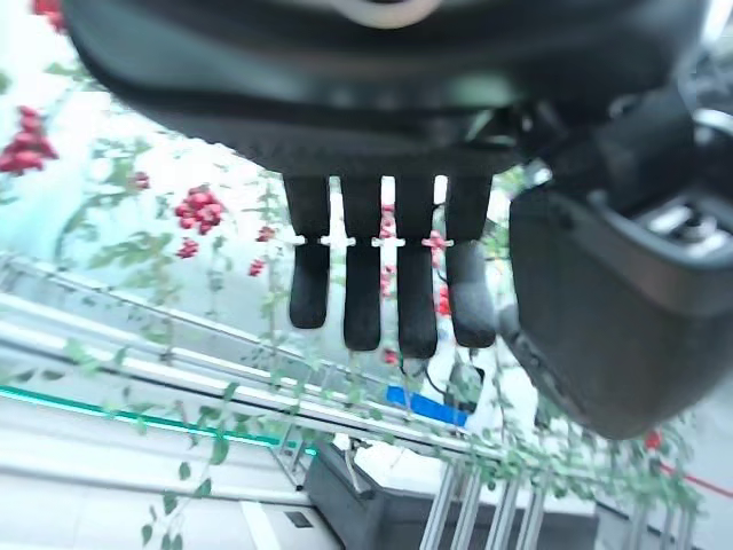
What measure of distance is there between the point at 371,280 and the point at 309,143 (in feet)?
0.282

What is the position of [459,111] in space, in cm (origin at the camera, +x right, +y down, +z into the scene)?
(1.1, -2.5, 5.0)

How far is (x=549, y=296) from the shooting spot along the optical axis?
0.085 meters

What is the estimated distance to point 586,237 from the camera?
6.6 centimetres

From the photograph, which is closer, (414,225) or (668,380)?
(668,380)

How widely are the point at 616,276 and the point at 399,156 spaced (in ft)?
0.163

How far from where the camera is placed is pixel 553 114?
5.5 cm

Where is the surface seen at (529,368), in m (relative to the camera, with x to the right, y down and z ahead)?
(0.047, 0.027, 0.111)

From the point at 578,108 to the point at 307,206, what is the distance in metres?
0.093

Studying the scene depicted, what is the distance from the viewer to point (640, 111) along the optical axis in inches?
2.27

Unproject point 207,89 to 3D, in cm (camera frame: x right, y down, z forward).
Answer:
(-2.5, -2.8, 5.0)

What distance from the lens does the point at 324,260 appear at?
0.471 ft

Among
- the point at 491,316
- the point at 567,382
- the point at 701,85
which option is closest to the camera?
the point at 567,382

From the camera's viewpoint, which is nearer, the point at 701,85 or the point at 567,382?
the point at 567,382

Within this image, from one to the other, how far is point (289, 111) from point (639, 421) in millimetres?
95

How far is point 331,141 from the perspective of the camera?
0.057 metres

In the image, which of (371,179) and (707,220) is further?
(371,179)

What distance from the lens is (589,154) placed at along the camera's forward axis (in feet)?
0.202

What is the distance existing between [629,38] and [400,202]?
0.090m

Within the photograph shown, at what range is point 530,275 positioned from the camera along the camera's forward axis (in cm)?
8.8

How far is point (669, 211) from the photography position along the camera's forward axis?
0.200ft

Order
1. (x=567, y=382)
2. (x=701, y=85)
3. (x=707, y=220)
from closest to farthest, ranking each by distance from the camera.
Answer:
(x=707, y=220), (x=567, y=382), (x=701, y=85)
